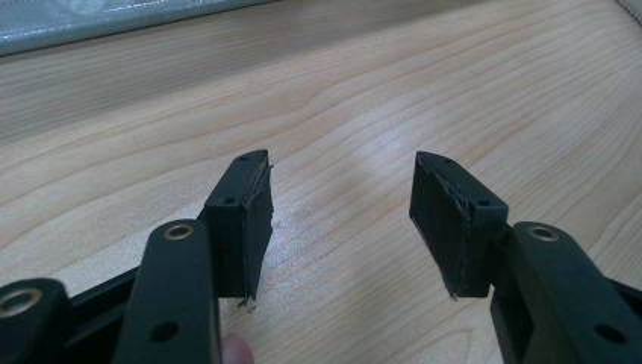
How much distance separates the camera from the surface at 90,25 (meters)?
Approximately 0.151 m.

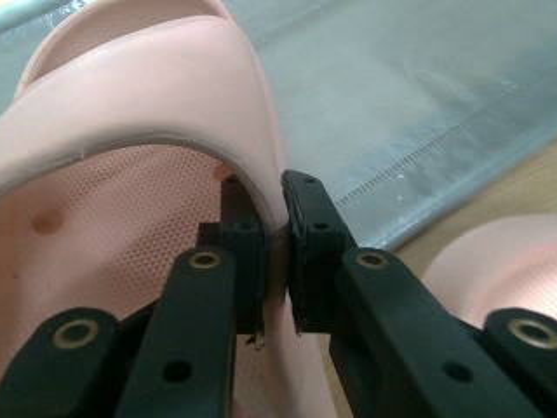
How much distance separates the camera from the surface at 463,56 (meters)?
Approximately 0.204 m.

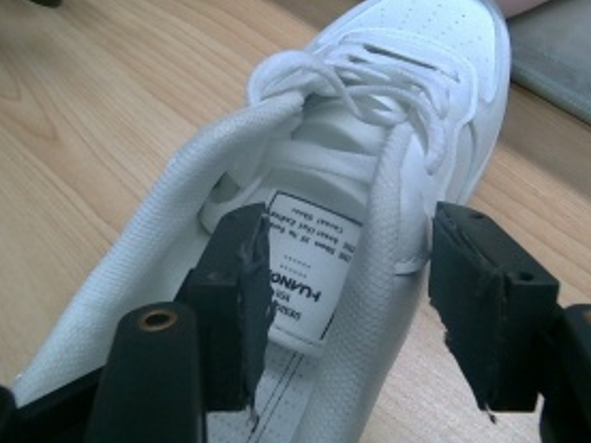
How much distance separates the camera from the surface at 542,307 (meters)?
Approximately 0.071 m.

